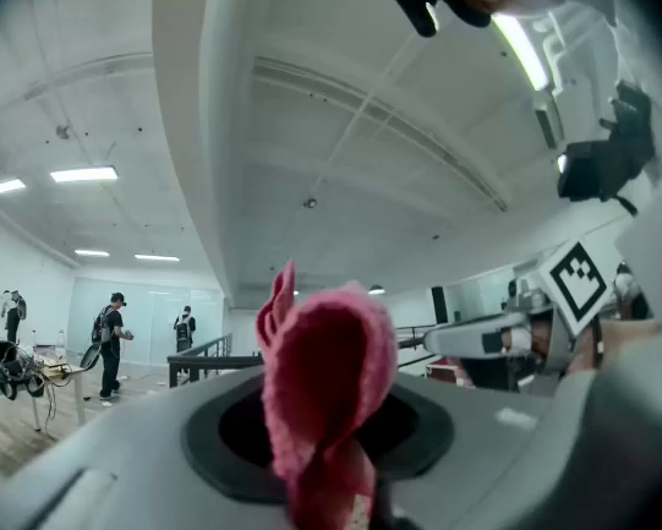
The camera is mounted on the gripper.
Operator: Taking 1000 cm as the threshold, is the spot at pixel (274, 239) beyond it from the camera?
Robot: No.
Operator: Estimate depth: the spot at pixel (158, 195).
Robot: Around 261 cm.
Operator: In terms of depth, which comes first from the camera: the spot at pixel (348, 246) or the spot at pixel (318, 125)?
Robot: The spot at pixel (318, 125).
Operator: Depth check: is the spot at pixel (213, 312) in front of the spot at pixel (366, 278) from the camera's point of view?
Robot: Yes.
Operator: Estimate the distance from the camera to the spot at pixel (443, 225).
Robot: Around 459 cm.
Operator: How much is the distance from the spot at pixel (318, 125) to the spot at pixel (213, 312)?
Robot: Around 528 cm.
